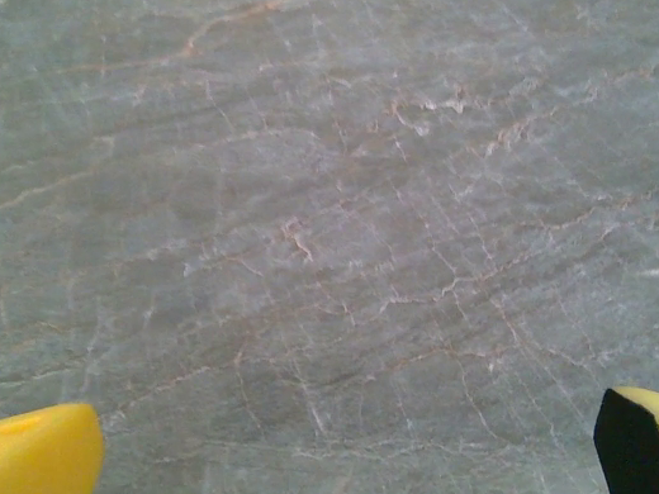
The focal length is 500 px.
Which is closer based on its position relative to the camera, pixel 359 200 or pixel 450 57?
pixel 359 200

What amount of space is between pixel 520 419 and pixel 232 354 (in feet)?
0.321

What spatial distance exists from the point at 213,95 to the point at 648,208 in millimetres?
213

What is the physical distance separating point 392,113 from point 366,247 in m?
0.082

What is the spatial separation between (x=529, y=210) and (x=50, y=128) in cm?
23.9

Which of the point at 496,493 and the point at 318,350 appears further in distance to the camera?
the point at 318,350

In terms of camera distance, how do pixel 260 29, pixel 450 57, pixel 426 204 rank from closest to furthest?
1. pixel 426 204
2. pixel 450 57
3. pixel 260 29

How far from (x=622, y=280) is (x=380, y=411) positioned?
0.103 metres

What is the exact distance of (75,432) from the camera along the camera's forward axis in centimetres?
8.9

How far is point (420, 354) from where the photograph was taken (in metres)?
0.172

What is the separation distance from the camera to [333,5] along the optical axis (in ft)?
1.015

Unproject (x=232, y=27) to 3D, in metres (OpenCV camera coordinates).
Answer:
(-0.059, -0.135, 0.302)

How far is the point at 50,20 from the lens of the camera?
0.323 meters

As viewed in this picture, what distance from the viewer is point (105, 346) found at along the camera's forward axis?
0.183 meters

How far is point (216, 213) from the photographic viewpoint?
0.708 ft

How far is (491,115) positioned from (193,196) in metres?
0.146

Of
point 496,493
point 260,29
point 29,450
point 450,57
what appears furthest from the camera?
point 260,29

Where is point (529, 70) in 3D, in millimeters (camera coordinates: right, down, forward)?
(106, -93, 258)

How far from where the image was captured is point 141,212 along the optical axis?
0.220 meters

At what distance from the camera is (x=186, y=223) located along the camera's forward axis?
0.701ft

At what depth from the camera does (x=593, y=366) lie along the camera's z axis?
16.4 centimetres

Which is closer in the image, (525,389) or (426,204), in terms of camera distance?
(525,389)

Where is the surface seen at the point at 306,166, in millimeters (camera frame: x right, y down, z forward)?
(-11, -37, 228)
